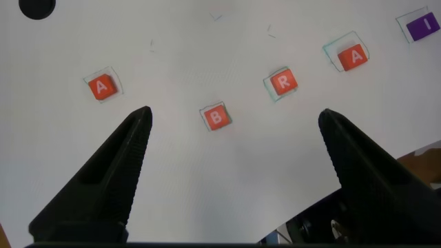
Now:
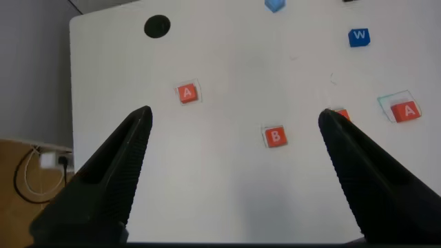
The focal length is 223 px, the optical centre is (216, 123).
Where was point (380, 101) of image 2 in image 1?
[326, 50]
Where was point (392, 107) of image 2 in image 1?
[339, 55]
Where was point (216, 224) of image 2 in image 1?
[173, 225]
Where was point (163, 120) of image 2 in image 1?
[83, 125]
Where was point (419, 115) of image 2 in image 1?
[366, 59]
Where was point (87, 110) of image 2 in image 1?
out of view
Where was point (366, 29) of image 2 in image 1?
out of view
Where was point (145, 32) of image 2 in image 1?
[23, 13]
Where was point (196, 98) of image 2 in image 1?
[116, 91]
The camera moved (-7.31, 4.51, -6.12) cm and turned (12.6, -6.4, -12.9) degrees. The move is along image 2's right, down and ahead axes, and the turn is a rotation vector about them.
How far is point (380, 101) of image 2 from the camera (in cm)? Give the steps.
Match in image 1: (326, 50)
Lens distortion: small
With the camera's turn undone = (326, 50) rotated by (-12.6, 6.4, 12.9) degrees = (363, 128)
Parallax in y = 128 - 101 = 27 px
Pixels from centre = 128 - 123 = 5 px
Depth = (focal length * move down - pixels from centre * move ahead) / parallax = (223 * 4.51 - 5 * (-6.12)) / 27 = (1005.73 - (-30.6)) / 27 = 1036.33 / 27 = 38.4 cm
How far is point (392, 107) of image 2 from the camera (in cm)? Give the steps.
Match in image 1: (339, 55)
Lens distortion: small
With the camera's turn undone = (339, 55) rotated by (-12.6, 6.4, 12.9) degrees = (377, 135)
Parallax in y = 135 - 107 = 28 px
Pixels from centre = 135 - 123 = 12 px
Depth = (focal length * move down - pixels from centre * move ahead) / parallax = (223 * 4.51 - 12 * (-6.12)) / 28 = (1005.73 - (-73.44)) / 28 = 1079.17 / 28 = 38.5 cm
